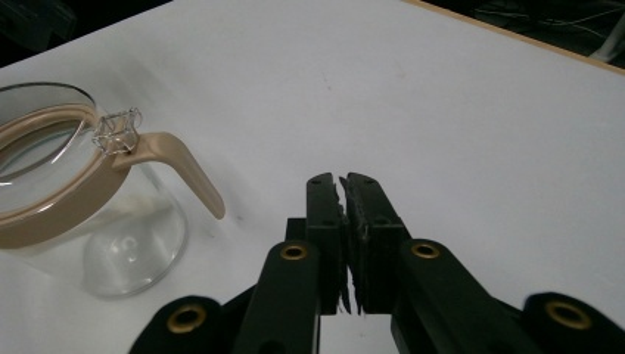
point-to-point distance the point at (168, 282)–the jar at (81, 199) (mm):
86
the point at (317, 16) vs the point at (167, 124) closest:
point at (167, 124)
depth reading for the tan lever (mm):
169
